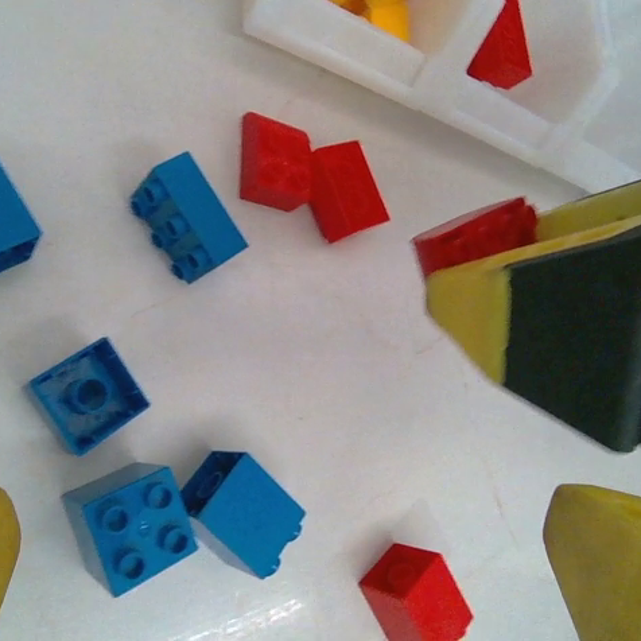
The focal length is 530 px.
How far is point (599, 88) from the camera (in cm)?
34.4
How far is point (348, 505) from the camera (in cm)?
26.7
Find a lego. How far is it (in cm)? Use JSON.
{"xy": [86, 397], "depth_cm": 19.3}
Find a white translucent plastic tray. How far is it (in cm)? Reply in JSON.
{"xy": [586, 38], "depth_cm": 35.0}
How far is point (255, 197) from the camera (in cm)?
26.6
